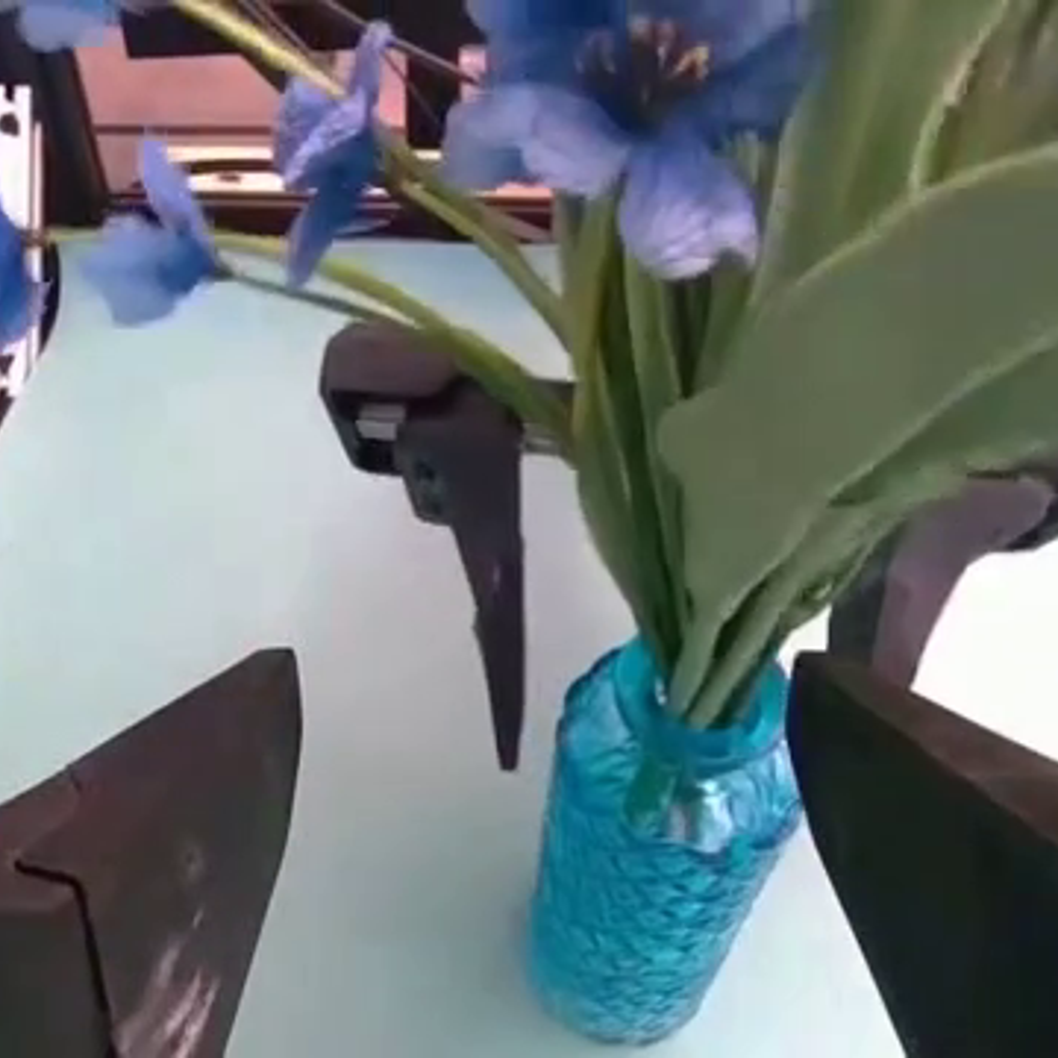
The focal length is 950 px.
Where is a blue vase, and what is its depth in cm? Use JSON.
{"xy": [653, 853], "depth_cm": 18.7}
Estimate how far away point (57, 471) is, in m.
0.420
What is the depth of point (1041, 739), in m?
0.332
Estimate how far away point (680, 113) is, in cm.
9.1
